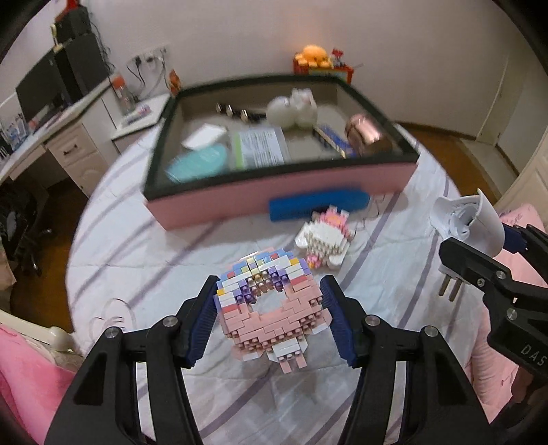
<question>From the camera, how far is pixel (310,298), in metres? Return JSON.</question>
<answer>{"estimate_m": 0.092}</answer>
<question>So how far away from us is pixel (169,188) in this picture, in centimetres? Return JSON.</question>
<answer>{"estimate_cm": 15.9}</answer>
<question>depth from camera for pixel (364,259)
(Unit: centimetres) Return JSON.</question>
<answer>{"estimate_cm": 17.6}</answer>
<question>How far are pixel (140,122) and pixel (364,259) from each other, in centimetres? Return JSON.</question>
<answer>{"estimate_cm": 116.7}</answer>
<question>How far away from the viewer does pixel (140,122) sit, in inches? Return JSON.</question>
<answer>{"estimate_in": 33.9}</answer>
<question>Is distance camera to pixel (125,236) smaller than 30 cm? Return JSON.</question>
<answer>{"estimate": true}</answer>
